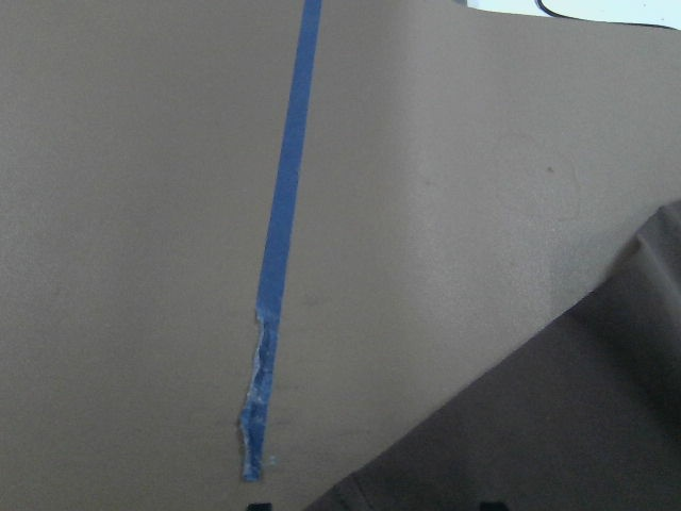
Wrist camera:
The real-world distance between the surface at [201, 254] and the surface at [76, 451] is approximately 3.2 inches.
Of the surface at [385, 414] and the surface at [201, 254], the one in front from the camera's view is the surface at [385, 414].
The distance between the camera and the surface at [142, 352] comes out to 7.1 inches.
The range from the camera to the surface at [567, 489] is 6.5 inches.
